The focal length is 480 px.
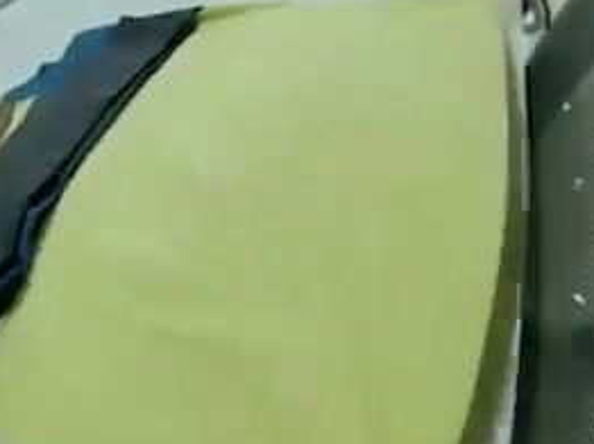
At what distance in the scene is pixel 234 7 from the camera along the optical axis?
0.388 m

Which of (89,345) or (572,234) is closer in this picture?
(572,234)

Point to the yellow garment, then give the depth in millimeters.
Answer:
[277, 229], 217 millimeters

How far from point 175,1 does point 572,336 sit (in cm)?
47.7

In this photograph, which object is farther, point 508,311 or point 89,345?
point 89,345

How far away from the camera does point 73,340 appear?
0.202m

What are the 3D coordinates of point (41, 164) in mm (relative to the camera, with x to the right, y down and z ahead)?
(-177, -47, 298)

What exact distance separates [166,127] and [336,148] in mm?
114

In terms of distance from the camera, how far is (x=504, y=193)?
0.204 meters

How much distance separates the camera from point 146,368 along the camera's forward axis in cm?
18.4

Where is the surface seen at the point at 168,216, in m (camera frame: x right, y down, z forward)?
(-0.065, -0.005, 0.239)

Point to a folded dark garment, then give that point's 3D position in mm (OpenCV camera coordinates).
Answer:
(5, 173), at (-218, -46, 311)

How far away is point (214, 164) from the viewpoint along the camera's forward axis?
0.258 metres

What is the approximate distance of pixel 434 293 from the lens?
0.576ft

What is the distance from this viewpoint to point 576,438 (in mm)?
120

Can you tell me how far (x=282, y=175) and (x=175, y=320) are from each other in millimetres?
89

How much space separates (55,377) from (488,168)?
22.1cm

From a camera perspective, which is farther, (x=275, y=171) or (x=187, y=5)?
(x=187, y=5)

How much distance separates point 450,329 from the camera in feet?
0.534
